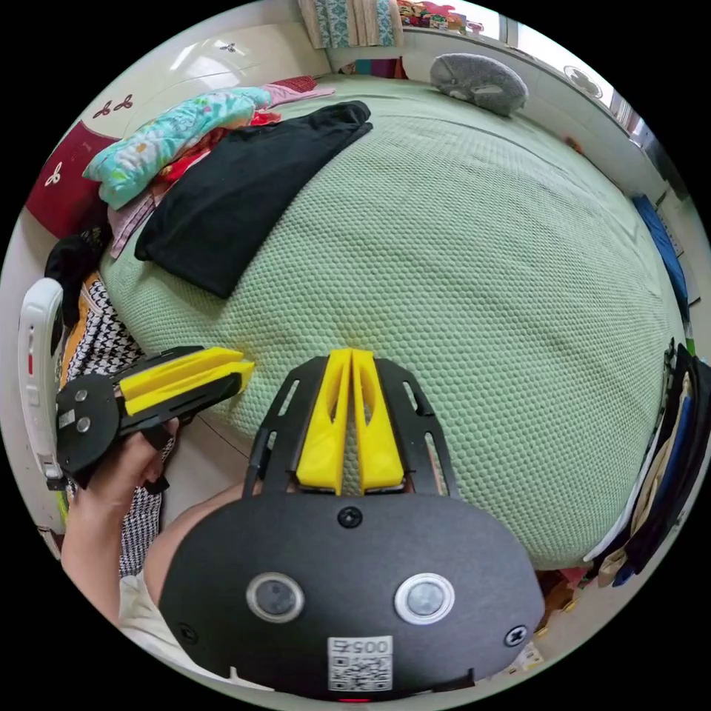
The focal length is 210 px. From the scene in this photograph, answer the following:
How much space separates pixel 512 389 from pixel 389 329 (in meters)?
0.117

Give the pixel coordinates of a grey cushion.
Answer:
[478,82]

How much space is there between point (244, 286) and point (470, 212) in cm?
26.9

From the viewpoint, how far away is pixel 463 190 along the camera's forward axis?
0.188 meters

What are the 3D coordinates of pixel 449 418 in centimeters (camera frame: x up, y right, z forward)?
(-4.5, 7.2, 14.3)

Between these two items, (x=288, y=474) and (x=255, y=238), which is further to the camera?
(x=255, y=238)

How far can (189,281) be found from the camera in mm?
198

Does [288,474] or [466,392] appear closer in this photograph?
[288,474]

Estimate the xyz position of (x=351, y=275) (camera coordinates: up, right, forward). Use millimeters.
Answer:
(76, -3, 180)

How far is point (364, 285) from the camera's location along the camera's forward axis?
0.579 ft

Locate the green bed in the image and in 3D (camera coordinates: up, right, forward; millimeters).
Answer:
[474,281], at (71, 112, 166)

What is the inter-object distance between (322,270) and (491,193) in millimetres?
252

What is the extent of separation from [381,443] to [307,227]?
222 mm

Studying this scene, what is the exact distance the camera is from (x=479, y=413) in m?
0.140

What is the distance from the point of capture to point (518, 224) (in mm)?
173

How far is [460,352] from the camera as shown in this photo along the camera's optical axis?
0.155m

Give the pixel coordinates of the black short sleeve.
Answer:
[244,192]

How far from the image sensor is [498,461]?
128mm

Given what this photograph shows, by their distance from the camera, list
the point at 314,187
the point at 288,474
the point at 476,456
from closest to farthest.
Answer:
the point at 288,474 < the point at 476,456 < the point at 314,187

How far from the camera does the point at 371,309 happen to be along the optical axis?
0.171 metres
